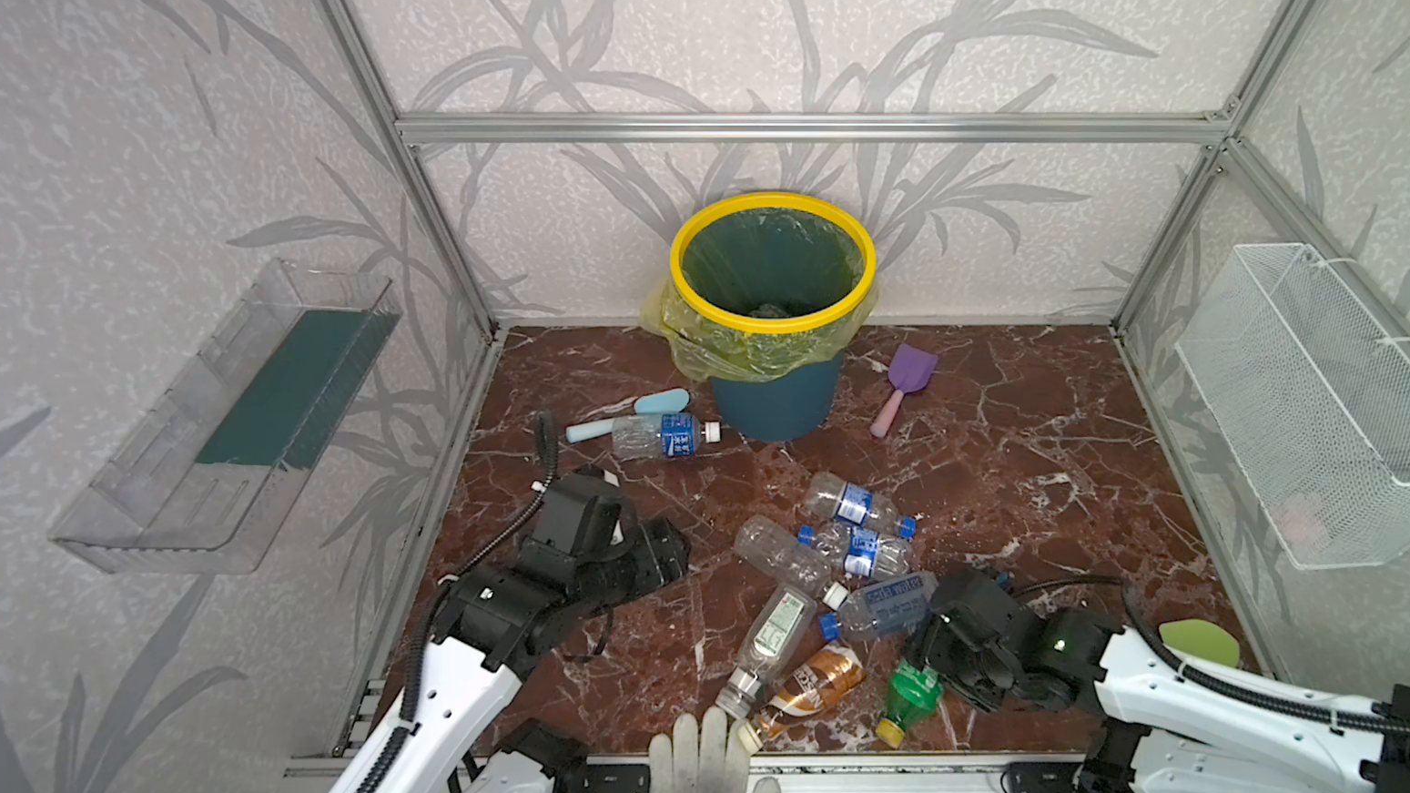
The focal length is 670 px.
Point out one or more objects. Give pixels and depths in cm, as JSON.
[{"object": "brown tea bottle", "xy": [831, 674], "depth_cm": 79.0}, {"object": "teal bin with yellow rim", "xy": [747, 261], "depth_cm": 102.3}, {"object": "clear plastic shelf tray", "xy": [205, 482], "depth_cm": 64.4}, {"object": "aluminium frame crossbar", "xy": [410, 127], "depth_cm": 96.1}, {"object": "yellow plastic bin liner", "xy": [730, 314], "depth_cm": 82.5}, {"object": "clear ribbed bottle white cap", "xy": [755, 537], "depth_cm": 90.2}]
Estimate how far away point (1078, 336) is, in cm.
123.3
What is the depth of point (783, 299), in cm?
110.4
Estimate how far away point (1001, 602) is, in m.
0.646
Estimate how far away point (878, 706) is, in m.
0.818
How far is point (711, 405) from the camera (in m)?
1.117
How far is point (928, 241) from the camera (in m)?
1.161
